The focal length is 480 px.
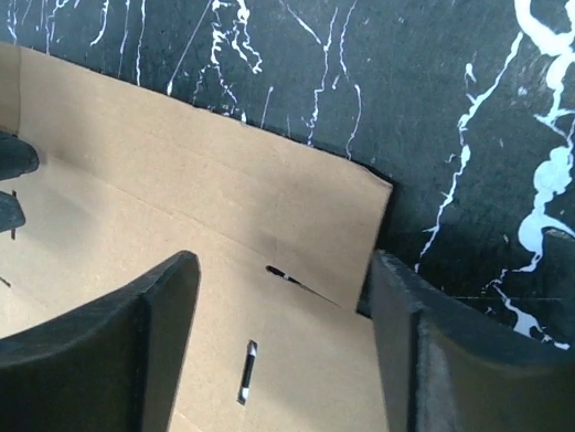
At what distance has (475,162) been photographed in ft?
0.43

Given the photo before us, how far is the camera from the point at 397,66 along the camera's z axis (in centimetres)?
13.9

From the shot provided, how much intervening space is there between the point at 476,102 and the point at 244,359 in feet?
0.43

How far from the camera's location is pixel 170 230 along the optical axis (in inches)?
8.09

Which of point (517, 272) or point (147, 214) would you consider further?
point (147, 214)

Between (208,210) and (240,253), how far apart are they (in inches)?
0.87

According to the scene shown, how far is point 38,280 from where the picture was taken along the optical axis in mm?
274

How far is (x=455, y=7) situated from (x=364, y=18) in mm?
27

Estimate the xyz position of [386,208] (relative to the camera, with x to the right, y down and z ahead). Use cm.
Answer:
(3.1, -0.2, 14.9)

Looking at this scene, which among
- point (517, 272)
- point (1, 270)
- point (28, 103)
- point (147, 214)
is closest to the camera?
point (517, 272)

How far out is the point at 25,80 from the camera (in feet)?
0.82

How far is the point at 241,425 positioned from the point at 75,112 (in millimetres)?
162

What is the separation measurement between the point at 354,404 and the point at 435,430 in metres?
0.10

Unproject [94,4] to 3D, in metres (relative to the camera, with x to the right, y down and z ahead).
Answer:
(-0.085, -0.093, 0.210)

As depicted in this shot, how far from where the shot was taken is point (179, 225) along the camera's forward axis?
0.20 m

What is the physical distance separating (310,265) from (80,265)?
0.460 ft

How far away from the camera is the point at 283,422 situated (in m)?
0.19

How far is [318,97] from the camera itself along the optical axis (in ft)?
0.51

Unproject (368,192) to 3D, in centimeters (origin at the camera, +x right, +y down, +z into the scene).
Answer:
(2.6, -0.7, 15.1)

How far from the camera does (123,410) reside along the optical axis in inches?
3.50

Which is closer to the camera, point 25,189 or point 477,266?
point 477,266

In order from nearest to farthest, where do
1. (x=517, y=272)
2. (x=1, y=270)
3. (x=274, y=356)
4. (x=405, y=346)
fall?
(x=405, y=346) → (x=517, y=272) → (x=274, y=356) → (x=1, y=270)

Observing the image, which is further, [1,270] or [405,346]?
[1,270]
